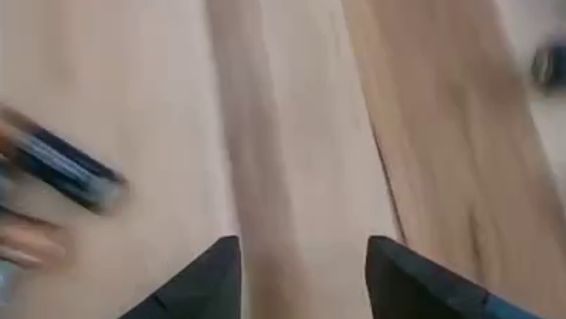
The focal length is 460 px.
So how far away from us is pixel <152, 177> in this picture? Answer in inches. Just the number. 5.5
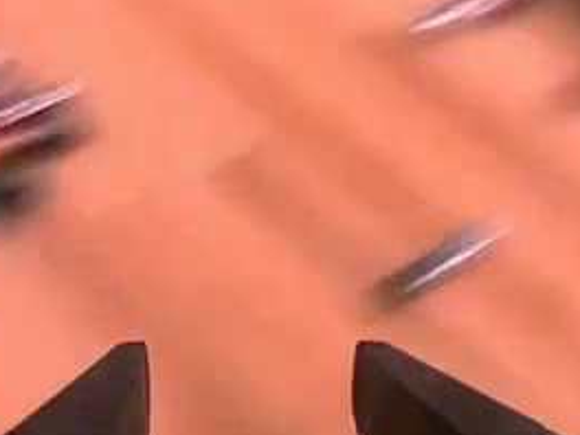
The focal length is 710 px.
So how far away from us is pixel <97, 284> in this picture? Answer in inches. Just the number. 12.9
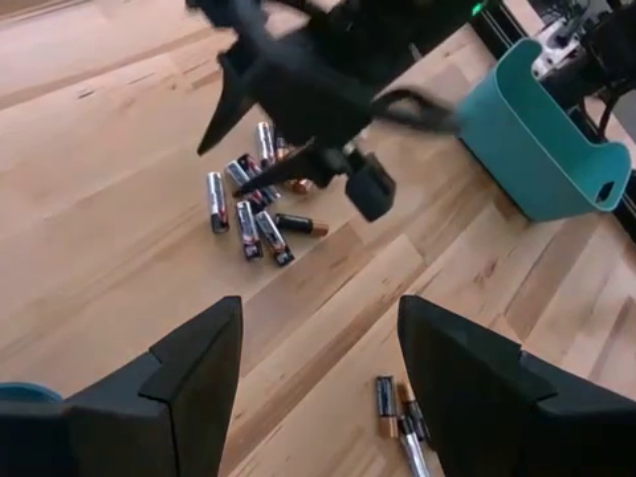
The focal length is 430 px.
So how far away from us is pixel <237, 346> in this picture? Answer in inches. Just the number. 3.7
